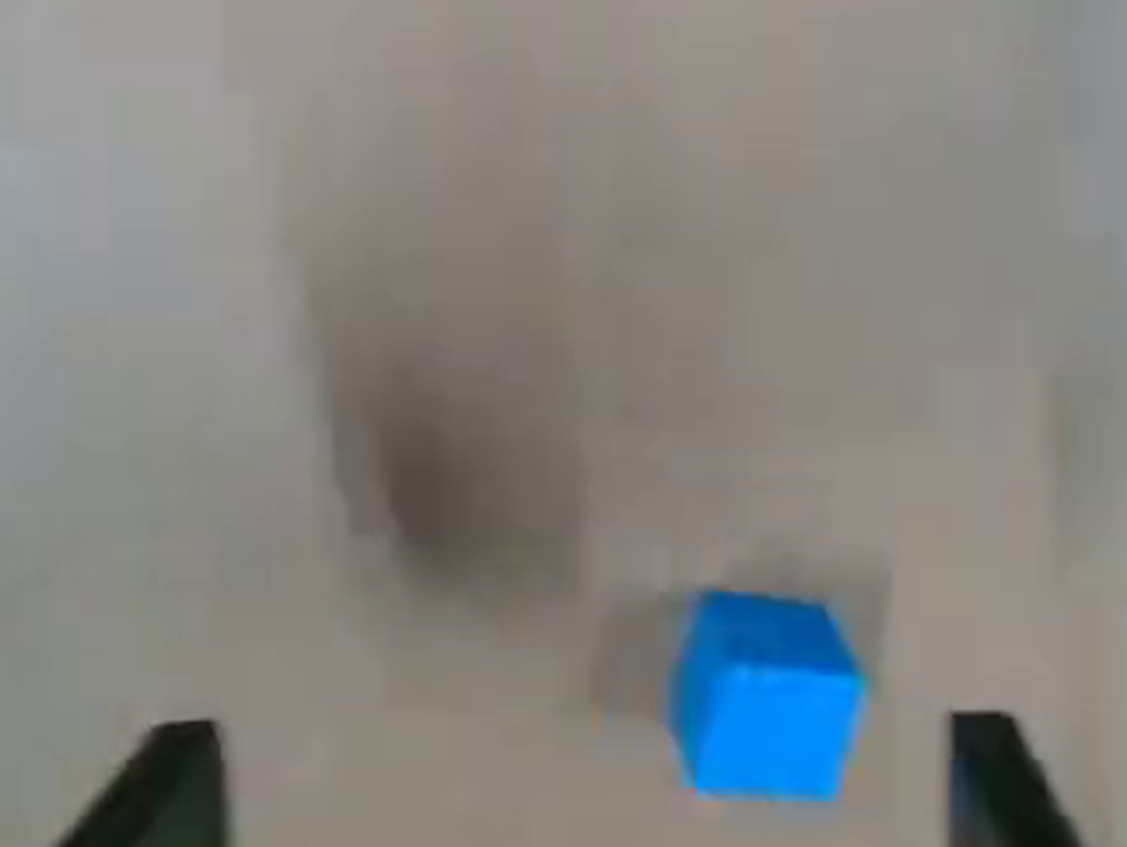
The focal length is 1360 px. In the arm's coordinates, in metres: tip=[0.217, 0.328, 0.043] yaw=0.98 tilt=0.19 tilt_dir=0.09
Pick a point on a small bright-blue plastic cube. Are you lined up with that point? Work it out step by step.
Small bright-blue plastic cube: at (764, 673)
Spot straight below the gripper: (579, 557)
Offset right in the picture ~ 0.025 m
Offset up in the picture ~ -0.012 m
Picture right, in the arm's axes = (cos(yaw), sin(yaw)) = (cos(0.98), sin(0.98)) = (0.557, 0.830)
Picture up, in the arm's axes = (-sin(yaw), cos(yaw)) = (-0.830, 0.557)
Move = offset right * picture right + offset up * picture up = 0.025 * (0.557, 0.830) + (-0.012) * (-0.830, 0.557) = (0.024, 0.014) m
New position = tip + move = (0.217, 0.328) + (0.024, 0.014) = (0.241, 0.342) m
Distance to move = sqrt(0.024**2 + 0.014**2) = 0.028 m
Lined up (within 0.02 m)? 0.028 >= 0.02, so no
